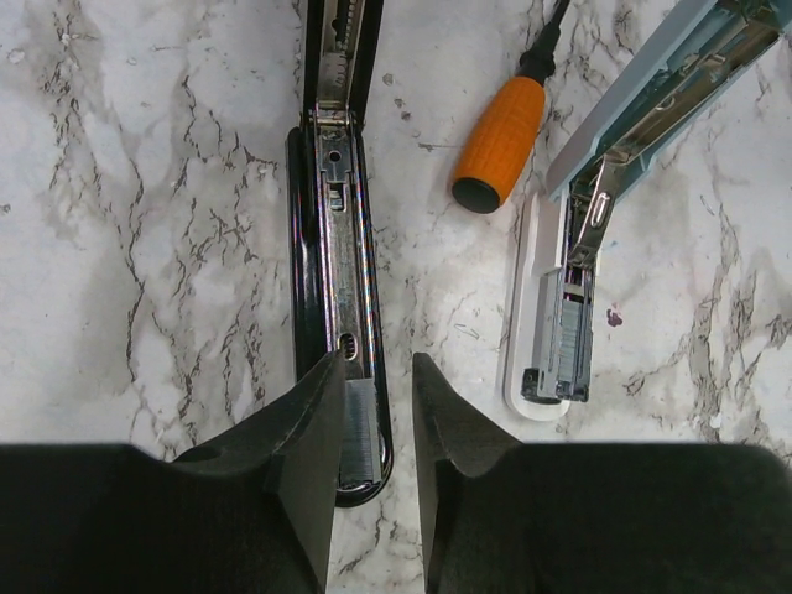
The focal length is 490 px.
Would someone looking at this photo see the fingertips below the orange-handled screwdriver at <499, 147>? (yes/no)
Yes.

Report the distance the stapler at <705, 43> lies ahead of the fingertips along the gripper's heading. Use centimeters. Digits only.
7.3

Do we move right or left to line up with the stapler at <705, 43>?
right

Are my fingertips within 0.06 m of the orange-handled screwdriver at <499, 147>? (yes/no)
No.

